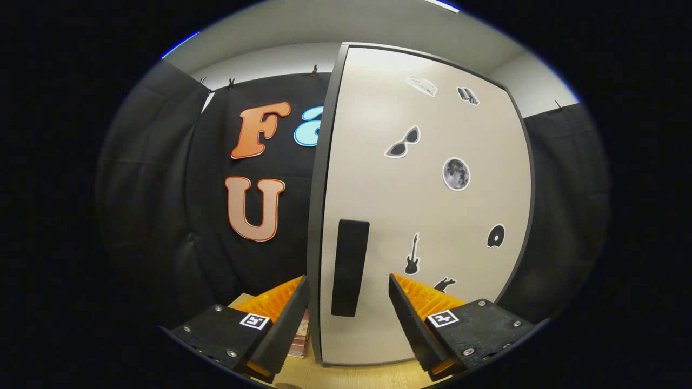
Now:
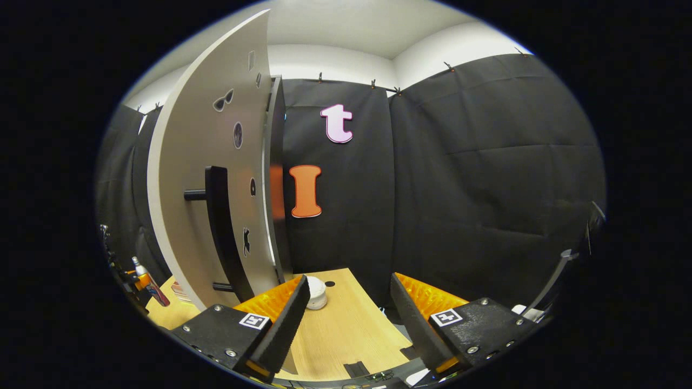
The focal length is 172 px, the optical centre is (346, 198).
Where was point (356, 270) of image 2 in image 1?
hidden
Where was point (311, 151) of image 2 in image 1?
hidden
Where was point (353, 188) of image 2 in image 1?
hidden
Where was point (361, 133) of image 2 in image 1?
hidden
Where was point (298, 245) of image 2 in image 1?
hidden
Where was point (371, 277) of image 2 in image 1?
hidden
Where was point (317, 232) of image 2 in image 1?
hidden
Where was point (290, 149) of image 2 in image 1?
hidden
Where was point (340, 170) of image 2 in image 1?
hidden
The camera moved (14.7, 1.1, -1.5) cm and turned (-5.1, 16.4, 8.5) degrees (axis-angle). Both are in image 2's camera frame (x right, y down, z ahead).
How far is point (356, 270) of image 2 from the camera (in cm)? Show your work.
Same point in image 1: hidden, so can't triangulate
Depth: about 33.8 cm
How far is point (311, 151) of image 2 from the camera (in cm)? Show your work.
Same point in image 1: hidden, so can't triangulate
Depth: about 28.9 cm
